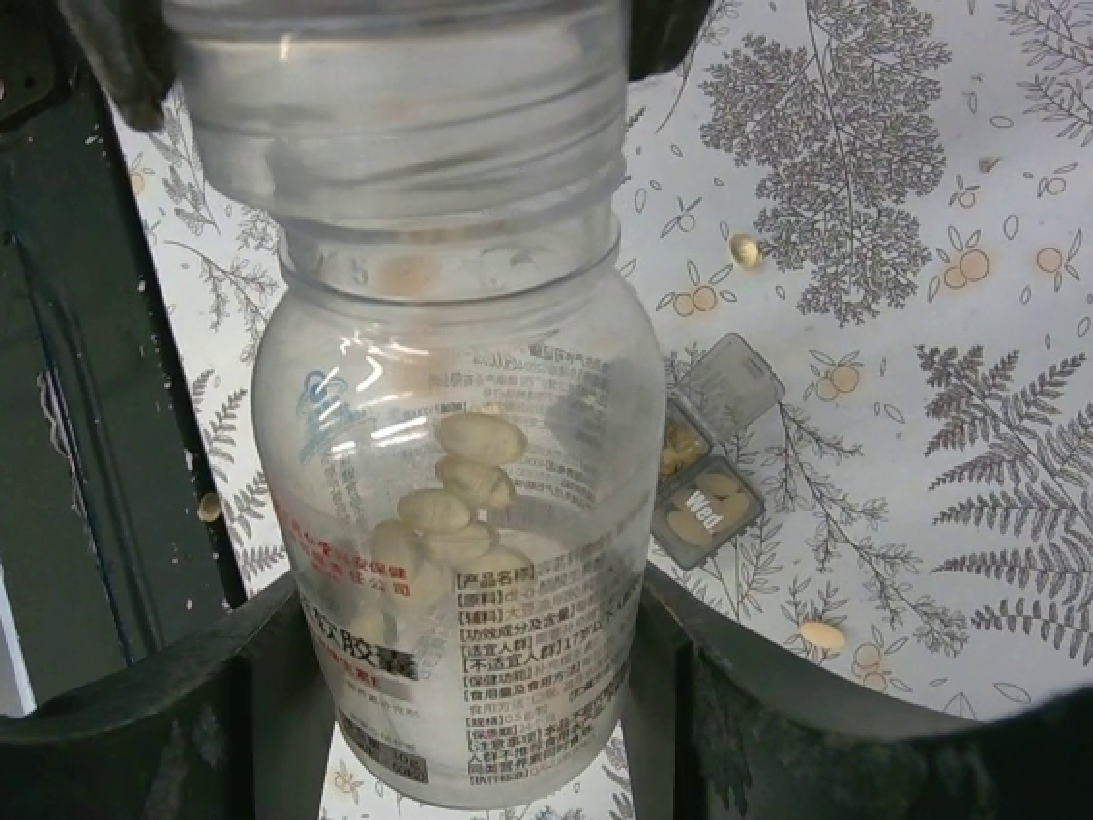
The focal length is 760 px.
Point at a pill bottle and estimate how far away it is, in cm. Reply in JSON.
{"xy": [428, 144], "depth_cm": 6.9}
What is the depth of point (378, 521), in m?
0.088
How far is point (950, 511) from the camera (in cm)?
27.8
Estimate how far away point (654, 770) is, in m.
0.110
